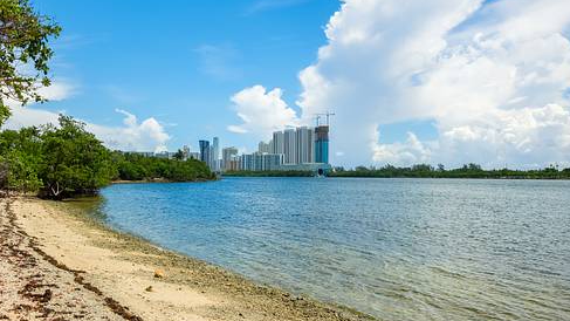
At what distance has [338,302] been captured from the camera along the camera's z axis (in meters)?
15.2

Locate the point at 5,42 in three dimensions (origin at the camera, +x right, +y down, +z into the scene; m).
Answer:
(-5.57, -2.34, 8.31)

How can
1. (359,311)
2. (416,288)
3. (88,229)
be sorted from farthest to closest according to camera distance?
(88,229) → (416,288) → (359,311)

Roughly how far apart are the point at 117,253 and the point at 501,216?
4724cm

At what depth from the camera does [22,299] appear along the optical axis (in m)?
9.76

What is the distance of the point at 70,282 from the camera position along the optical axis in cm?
1222

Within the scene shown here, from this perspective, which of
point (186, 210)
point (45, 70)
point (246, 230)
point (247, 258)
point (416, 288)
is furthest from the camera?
point (186, 210)

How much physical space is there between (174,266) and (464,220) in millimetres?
36332

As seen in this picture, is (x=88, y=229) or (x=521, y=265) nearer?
(x=521, y=265)

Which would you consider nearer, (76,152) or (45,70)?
(45,70)

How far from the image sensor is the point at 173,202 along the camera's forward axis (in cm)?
6550

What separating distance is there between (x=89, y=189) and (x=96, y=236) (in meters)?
42.3

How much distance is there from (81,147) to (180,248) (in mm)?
38847

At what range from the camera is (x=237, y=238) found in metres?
29.9

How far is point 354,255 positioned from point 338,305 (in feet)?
31.3

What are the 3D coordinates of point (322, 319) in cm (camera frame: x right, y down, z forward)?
(106, 462, 1277)

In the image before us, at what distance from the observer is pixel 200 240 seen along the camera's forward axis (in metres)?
28.5

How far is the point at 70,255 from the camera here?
55.9 feet

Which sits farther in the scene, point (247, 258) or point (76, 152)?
point (76, 152)

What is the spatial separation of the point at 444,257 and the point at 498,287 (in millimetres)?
6554

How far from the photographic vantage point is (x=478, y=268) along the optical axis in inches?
883

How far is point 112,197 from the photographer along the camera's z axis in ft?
232

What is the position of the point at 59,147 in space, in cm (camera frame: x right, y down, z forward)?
(-2958, -176, 5481)
